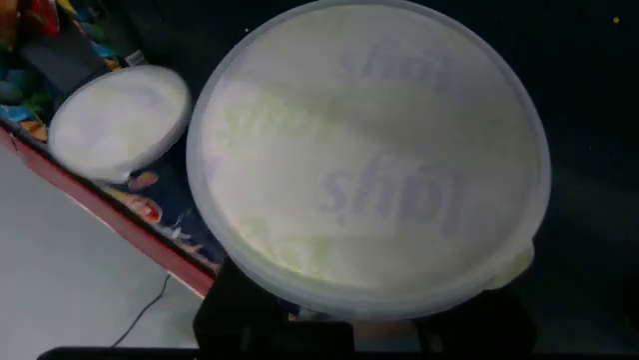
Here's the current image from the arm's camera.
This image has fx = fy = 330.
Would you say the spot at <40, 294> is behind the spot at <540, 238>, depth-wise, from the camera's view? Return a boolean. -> true
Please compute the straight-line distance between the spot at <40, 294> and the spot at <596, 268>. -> It comes to 65.8 in.
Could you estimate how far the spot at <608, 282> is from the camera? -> 11.6 in from the camera.
